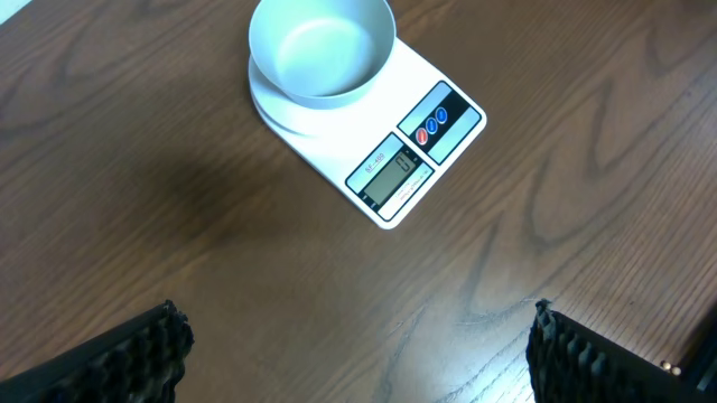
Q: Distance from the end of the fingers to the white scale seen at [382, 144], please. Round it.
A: 0.26 m
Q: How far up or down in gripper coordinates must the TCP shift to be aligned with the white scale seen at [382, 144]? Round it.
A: down 0.03 m
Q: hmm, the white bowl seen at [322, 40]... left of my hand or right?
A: left
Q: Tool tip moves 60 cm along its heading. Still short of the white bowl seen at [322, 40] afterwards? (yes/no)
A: no
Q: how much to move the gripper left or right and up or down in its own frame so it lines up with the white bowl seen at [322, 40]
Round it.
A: left 0.04 m; up 0.06 m
